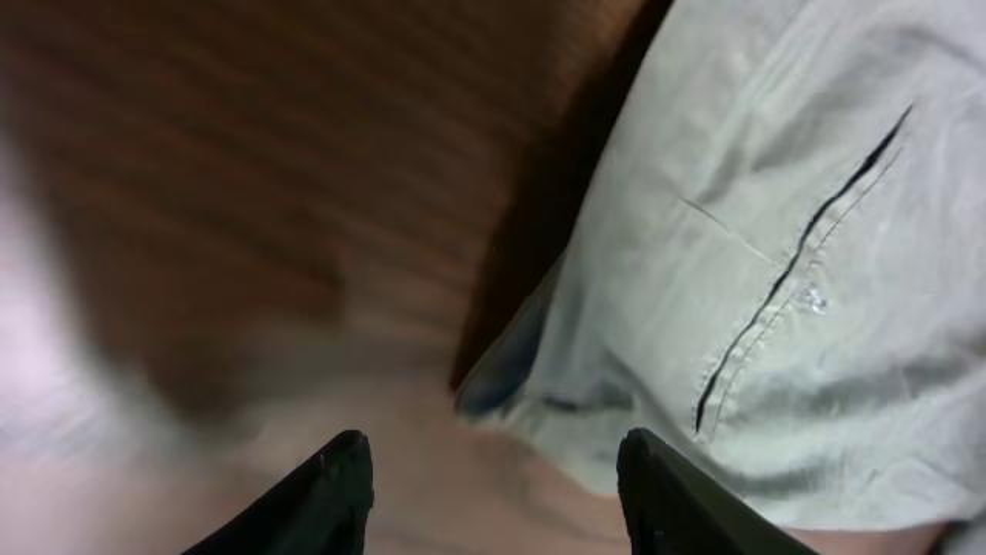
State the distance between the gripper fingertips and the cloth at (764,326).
144 mm
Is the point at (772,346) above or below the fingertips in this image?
above
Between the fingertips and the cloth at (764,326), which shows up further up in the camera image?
the cloth at (764,326)
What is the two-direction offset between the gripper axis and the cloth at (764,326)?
right by 104 mm, down by 29 mm
